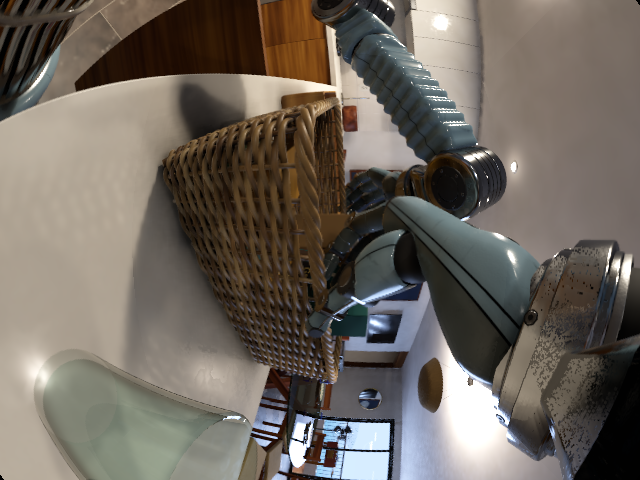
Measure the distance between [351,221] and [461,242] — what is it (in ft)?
0.434

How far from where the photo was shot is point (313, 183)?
0.440 feet

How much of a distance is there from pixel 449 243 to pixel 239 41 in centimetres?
59.7

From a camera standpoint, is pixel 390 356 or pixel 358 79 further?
pixel 390 356

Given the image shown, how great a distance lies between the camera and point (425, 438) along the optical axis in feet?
7.828

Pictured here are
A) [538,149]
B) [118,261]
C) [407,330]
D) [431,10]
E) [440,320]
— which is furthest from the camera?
[407,330]

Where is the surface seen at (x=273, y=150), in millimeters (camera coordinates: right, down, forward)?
(-27, -52, 130)

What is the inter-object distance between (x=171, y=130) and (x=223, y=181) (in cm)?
8.4

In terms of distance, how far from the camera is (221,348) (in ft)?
0.812

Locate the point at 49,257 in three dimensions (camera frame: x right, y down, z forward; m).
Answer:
(-0.146, 0.009, 0.068)

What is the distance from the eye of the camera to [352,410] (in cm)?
432.7

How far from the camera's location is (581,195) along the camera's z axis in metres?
0.646

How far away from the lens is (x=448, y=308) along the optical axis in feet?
0.208

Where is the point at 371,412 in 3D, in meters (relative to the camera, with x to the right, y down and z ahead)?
(1.134, 3.797, 4.230)

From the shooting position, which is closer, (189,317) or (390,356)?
(189,317)

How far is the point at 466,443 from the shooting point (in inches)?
53.11

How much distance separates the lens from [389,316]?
3744mm

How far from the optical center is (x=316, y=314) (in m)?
0.169

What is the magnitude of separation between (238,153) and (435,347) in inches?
141.70

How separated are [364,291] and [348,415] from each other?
564.2 centimetres

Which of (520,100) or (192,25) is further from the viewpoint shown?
(520,100)

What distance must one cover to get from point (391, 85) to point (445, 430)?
3213 mm

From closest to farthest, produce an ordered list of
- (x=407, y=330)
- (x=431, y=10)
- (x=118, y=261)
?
(x=118, y=261)
(x=431, y=10)
(x=407, y=330)
